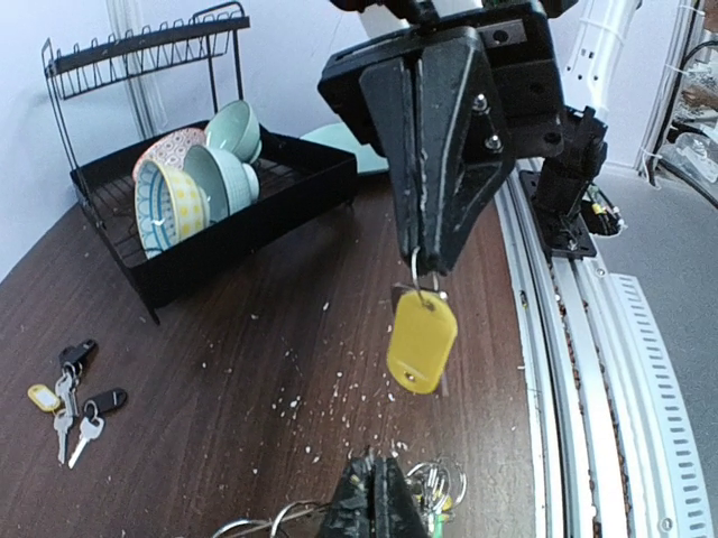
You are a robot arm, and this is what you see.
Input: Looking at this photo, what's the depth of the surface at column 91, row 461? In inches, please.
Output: Its depth is about 8.9 in.
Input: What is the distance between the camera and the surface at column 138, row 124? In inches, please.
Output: 26.0 in from the camera.
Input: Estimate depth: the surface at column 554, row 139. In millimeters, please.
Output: Roughly 146 mm.
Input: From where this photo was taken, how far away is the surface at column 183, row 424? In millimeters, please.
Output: Roughly 260 mm.
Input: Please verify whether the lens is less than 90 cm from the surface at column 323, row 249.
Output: Yes
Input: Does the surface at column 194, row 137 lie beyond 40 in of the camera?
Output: No
